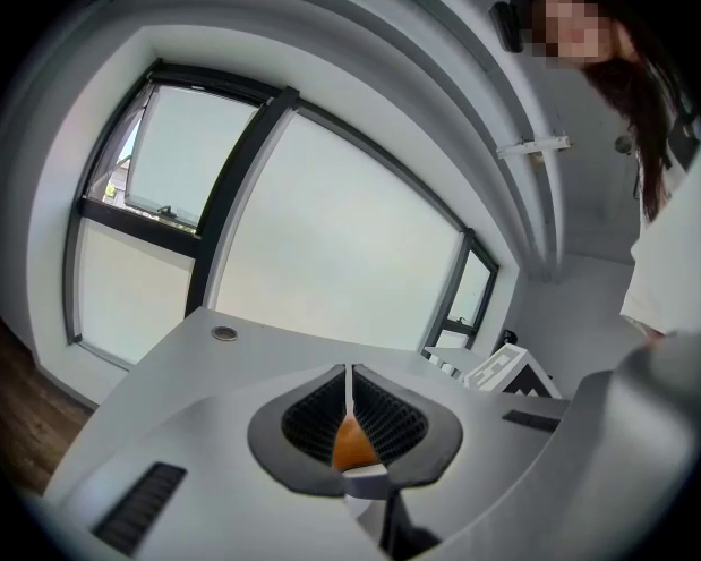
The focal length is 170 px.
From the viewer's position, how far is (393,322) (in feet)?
4.022

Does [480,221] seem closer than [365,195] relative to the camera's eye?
No

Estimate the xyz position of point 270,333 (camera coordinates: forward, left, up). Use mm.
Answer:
(451, 230, -153)

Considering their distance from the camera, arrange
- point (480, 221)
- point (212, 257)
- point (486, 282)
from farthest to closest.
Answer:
point (486, 282), point (480, 221), point (212, 257)

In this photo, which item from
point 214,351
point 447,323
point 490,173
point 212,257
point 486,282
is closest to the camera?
point 214,351

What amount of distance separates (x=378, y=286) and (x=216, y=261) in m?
0.909

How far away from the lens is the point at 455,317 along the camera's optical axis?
1576 mm

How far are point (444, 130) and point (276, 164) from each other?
90.6 centimetres

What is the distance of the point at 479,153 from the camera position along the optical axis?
2.552ft

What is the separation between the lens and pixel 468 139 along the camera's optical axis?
72.9 centimetres

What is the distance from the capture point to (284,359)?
1.190 feet

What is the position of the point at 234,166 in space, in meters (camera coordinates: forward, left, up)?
(0.562, 0.491, 0.486)

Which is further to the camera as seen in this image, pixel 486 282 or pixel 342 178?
pixel 486 282

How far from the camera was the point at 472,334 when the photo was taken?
1.790 meters

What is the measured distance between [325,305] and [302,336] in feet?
1.462

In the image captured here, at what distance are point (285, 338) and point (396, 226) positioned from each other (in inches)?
37.06

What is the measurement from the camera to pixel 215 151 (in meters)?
0.617

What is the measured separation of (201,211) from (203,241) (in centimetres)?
23.2

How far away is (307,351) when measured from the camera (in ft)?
1.445

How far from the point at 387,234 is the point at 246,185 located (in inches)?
32.63

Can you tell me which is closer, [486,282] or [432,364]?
[432,364]

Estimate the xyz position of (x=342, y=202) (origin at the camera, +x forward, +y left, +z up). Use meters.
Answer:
(0.887, 0.044, 0.430)

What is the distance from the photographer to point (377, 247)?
103.9 cm
